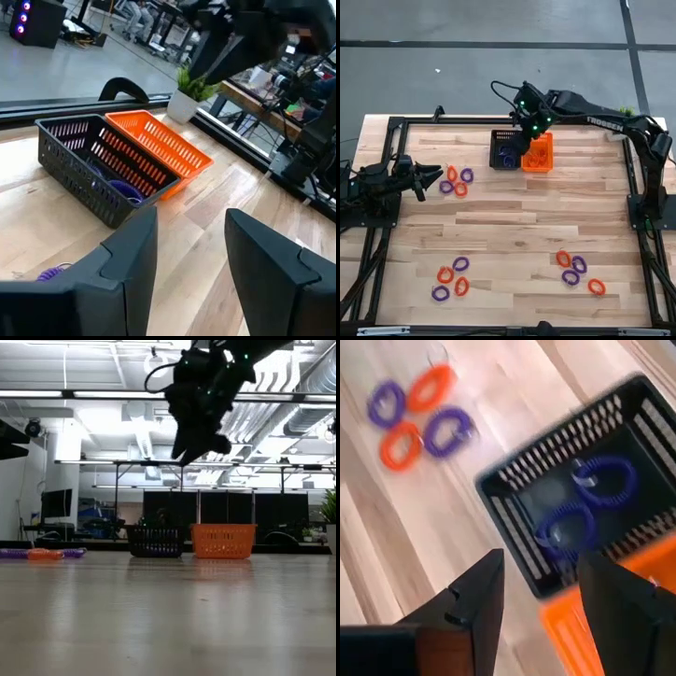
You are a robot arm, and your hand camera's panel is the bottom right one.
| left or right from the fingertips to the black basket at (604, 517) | right |
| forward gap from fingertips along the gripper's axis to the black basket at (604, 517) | 15.3 centimeters |
